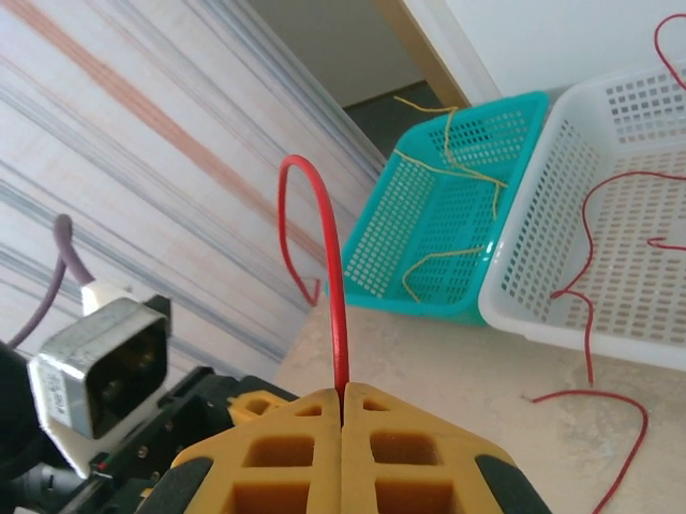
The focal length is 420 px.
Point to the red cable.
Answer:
(339, 321)

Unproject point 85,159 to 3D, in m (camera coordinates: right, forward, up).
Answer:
(-0.391, 0.641, 0.146)

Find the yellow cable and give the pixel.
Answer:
(446, 138)

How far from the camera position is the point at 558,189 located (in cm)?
50.8

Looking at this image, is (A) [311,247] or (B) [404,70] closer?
(A) [311,247]

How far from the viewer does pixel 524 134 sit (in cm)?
62.0

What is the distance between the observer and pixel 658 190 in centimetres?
48.2

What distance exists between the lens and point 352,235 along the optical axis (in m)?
0.672

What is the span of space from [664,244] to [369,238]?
0.384m

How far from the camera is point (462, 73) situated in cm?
73.9

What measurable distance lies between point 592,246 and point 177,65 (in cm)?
68.6

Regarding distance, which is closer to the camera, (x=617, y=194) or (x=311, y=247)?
(x=617, y=194)

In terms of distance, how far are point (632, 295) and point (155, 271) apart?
2.224ft

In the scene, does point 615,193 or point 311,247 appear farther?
point 311,247

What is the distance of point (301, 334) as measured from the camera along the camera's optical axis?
2.632 feet

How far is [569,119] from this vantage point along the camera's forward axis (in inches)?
20.68

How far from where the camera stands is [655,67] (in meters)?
0.464

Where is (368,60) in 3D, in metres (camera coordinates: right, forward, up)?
(0.190, 2.882, 1.330)

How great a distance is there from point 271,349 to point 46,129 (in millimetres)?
533
